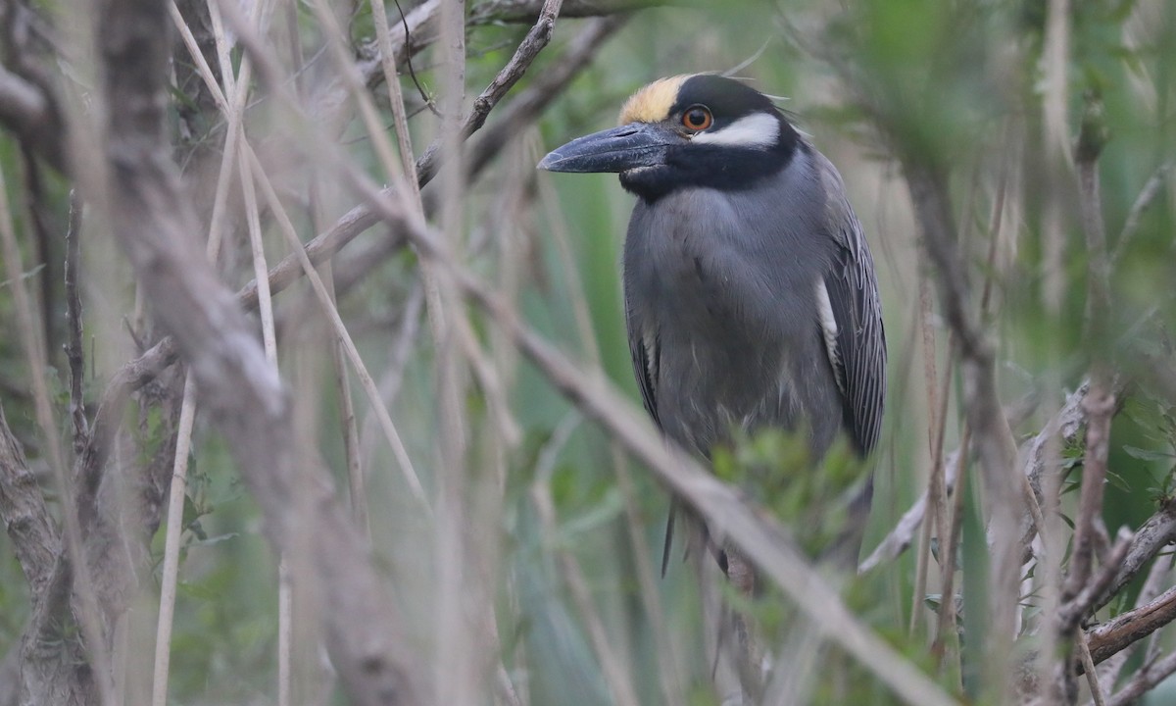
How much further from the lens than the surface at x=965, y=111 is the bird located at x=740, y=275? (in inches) 14.2
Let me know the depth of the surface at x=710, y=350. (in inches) 37.3
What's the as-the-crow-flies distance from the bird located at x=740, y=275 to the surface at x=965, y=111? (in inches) 14.4
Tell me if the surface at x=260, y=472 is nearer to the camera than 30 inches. yes
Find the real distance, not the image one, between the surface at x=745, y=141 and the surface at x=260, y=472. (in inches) 18.9
